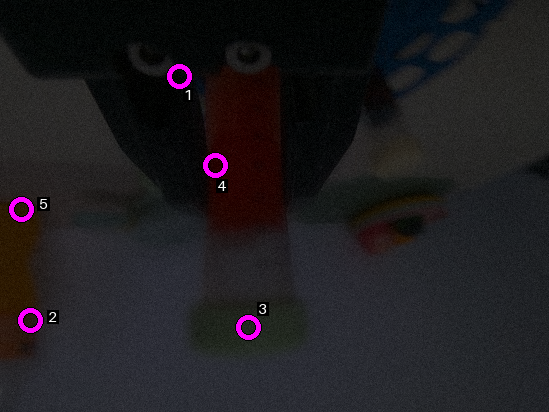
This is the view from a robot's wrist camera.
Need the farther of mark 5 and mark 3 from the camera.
mark 5
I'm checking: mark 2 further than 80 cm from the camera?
No.
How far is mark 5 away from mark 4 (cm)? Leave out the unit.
42.5
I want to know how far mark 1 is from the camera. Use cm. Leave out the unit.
7.0
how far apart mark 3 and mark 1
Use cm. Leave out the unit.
5.7
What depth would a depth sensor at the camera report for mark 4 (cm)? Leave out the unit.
9.8
